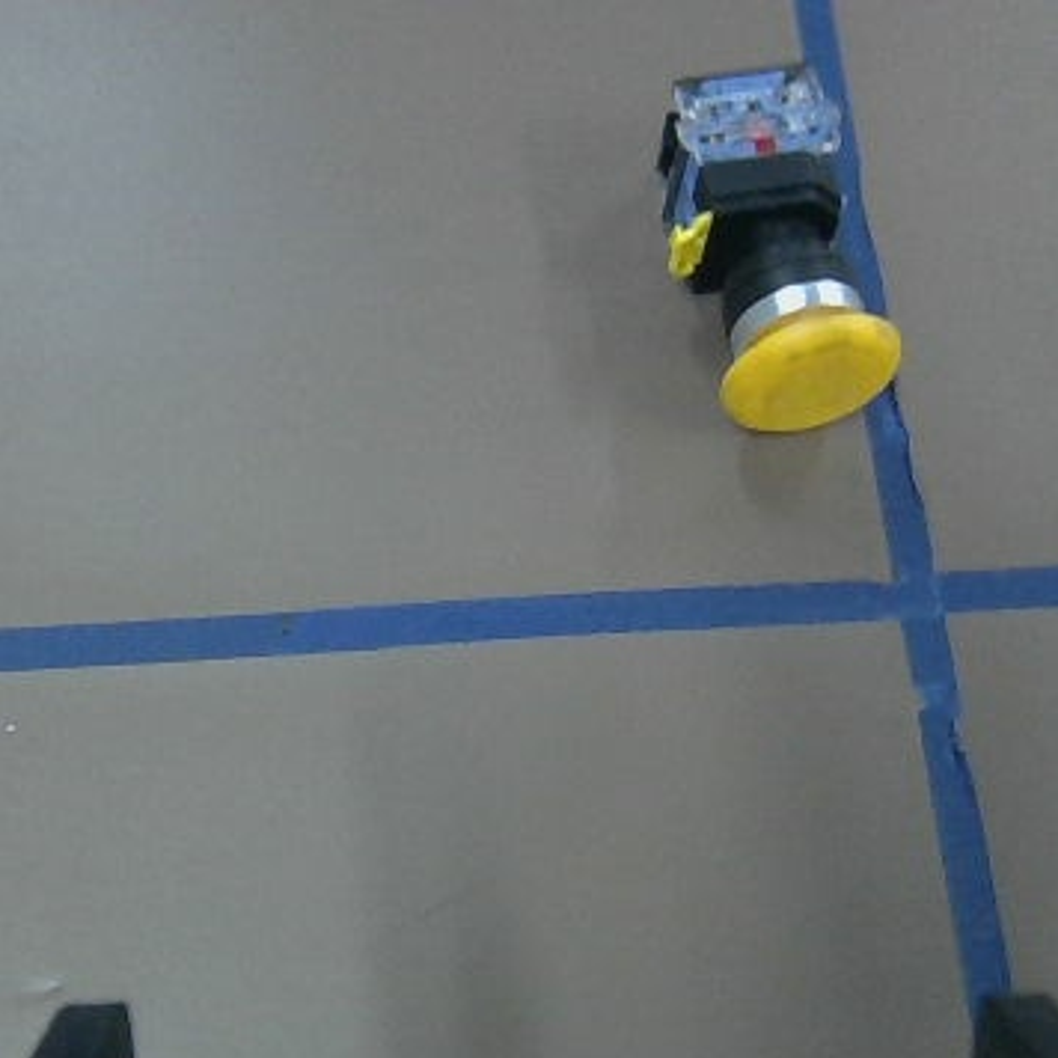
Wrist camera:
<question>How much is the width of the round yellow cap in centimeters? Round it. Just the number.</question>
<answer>4</answer>
